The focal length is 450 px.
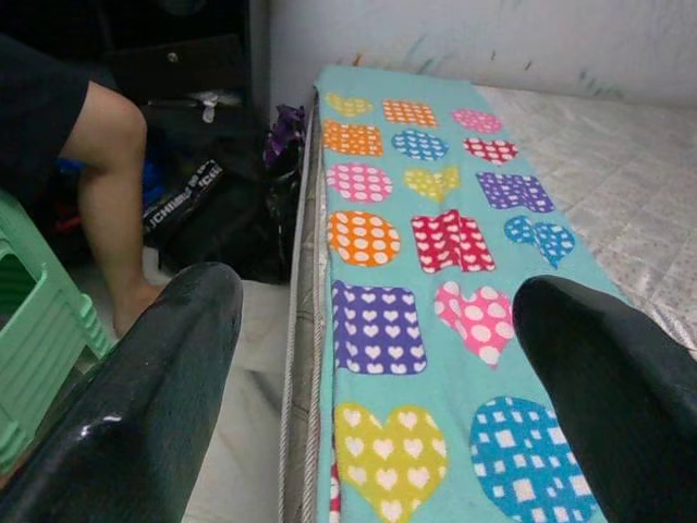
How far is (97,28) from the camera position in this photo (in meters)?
0.94

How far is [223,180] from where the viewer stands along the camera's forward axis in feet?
3.70

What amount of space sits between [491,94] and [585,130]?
294 mm

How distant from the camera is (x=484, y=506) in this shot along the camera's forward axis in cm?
41.5

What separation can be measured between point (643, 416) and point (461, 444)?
17.17 inches

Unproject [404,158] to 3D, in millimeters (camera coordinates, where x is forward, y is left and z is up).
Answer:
(929, -109, 219)

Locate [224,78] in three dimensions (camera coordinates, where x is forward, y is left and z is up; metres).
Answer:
(1.012, 0.294, 0.422)

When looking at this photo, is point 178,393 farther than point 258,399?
No

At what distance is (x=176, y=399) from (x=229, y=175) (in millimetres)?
1120

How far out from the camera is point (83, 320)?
0.86 m

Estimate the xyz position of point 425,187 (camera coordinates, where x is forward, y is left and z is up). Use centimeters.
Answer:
(85.1, -13.9, 14.4)

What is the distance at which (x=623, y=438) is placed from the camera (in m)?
0.07

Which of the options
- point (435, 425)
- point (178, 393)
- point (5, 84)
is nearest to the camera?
point (178, 393)

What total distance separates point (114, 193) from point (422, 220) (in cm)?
57.5

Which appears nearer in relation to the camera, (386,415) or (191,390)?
(191,390)

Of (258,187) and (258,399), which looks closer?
(258,399)

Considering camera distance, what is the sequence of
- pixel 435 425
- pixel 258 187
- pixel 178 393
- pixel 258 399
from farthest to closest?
pixel 258 187 → pixel 258 399 → pixel 435 425 → pixel 178 393

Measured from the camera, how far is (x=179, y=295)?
0.265 ft

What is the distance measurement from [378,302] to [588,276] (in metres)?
0.36

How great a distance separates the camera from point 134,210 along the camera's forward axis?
87.1 cm

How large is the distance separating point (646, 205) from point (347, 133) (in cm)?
64.6

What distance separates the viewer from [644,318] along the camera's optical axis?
0.245ft

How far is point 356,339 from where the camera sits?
1.795ft
